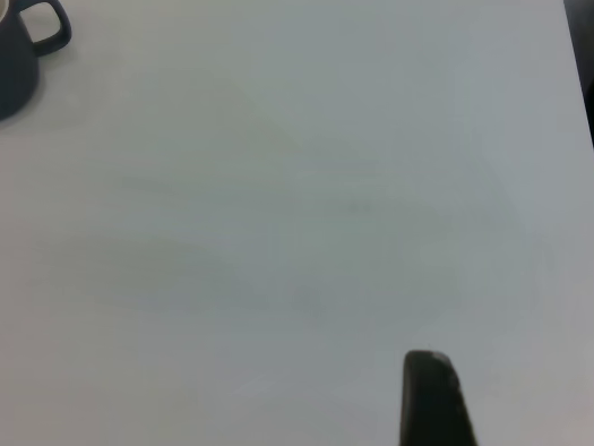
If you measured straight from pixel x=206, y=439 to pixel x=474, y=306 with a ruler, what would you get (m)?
0.211

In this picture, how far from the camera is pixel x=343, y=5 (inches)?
25.2

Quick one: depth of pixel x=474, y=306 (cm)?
50.2

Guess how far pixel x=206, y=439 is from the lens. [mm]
440

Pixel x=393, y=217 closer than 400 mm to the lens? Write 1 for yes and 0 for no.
0

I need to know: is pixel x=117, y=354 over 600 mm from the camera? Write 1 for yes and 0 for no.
0

